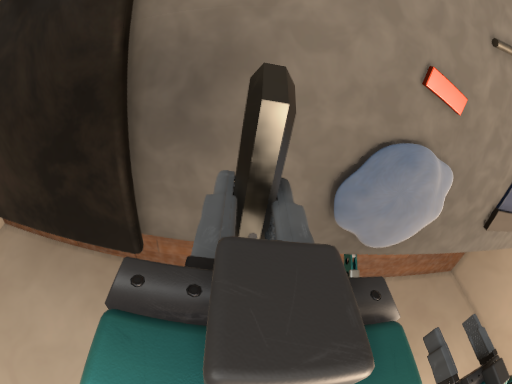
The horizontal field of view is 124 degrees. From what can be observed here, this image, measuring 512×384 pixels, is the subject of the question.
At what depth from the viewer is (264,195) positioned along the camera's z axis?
0.396ft

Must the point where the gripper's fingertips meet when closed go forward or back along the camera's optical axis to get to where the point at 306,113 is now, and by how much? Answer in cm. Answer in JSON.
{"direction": "forward", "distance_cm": 10.1}

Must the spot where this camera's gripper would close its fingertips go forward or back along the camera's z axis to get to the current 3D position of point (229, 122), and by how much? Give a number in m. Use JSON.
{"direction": "forward", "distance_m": 0.105}

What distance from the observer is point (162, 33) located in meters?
0.202

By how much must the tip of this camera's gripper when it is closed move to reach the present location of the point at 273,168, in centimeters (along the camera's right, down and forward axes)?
(1.2, -1.1, -4.5)

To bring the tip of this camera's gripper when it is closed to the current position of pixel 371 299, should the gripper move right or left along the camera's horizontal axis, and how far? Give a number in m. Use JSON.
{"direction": "right", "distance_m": 0.043}

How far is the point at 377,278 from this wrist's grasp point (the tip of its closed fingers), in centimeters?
10.0

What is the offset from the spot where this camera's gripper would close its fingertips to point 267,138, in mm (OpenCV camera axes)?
(8, -24, -53)

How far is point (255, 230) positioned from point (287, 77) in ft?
0.277

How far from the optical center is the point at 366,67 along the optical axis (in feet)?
0.745

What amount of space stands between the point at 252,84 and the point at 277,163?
0.042 metres

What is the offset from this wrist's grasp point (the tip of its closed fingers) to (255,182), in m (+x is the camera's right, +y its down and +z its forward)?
(0.003, -0.004, -0.042)

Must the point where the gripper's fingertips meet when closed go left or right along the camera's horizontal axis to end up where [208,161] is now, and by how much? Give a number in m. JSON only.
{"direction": "left", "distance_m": 0.056}

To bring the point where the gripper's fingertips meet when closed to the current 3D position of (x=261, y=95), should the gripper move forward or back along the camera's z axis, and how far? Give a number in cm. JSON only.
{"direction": "back", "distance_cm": 6.0}

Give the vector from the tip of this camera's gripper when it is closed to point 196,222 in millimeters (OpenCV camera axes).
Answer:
(-85, 46, 185)

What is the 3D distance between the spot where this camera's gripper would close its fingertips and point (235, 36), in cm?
17.1

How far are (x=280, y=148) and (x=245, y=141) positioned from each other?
0.056ft

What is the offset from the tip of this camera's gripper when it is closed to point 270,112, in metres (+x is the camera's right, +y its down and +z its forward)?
(0.010, -0.034, -0.059)

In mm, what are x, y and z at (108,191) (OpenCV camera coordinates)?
(-198, -1, 276)

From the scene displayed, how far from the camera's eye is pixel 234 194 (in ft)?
0.425
